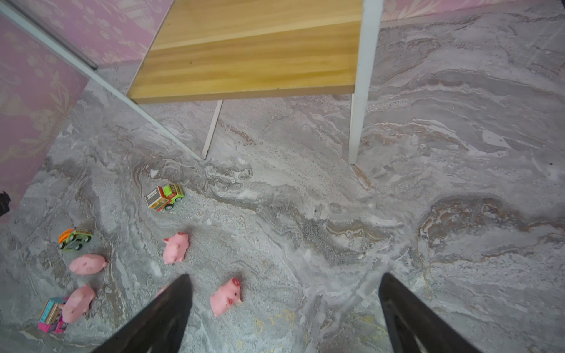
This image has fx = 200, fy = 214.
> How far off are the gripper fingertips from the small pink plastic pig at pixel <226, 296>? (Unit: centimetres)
I estimate 21.8 cm.
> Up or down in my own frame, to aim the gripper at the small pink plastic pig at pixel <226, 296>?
Move the gripper down.
